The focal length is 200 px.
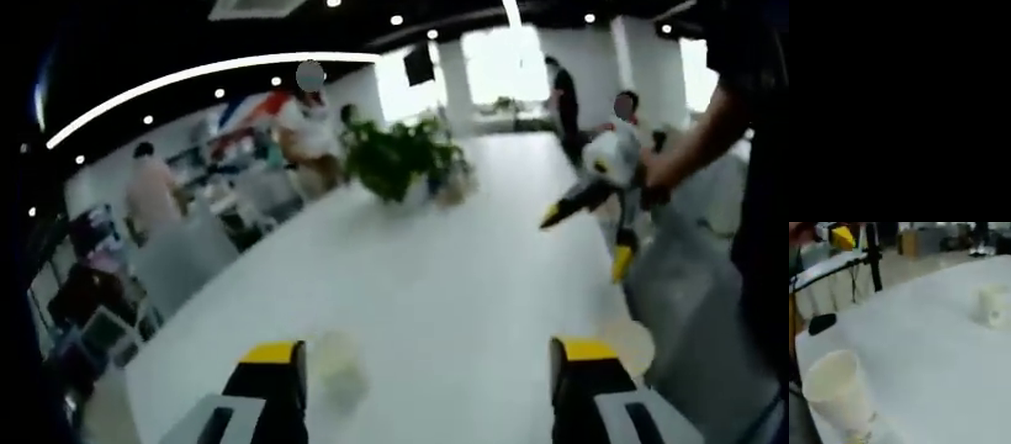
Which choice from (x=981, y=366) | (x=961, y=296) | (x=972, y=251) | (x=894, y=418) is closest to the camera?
(x=894, y=418)

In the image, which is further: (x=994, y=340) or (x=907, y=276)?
(x=907, y=276)

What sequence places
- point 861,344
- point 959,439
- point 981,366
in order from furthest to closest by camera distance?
1. point 861,344
2. point 981,366
3. point 959,439

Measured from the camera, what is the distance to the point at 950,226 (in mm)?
4756

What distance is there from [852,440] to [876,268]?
0.725 meters

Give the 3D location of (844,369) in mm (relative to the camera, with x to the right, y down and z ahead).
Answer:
(-69, 39, 231)

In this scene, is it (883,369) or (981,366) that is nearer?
(981,366)

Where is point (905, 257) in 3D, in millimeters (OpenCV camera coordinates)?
(1, -2035, 5220)

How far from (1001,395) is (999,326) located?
19.2cm

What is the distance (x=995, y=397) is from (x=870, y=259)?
73.1 cm

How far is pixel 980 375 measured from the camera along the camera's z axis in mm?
283

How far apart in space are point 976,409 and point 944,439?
60 mm

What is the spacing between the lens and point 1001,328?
14.92 inches

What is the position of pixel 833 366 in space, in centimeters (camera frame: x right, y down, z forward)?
(-8.4, 3.5, 23.1)

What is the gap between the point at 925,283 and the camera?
718mm

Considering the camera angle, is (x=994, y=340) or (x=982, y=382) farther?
(x=994, y=340)

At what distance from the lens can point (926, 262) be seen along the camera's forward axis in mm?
4307

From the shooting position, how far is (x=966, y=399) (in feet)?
0.825

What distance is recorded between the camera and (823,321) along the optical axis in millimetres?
582

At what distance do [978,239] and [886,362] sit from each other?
5.010m

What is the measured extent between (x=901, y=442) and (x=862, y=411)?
69 mm

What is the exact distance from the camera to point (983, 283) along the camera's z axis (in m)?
0.633

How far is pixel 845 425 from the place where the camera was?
0.197 meters
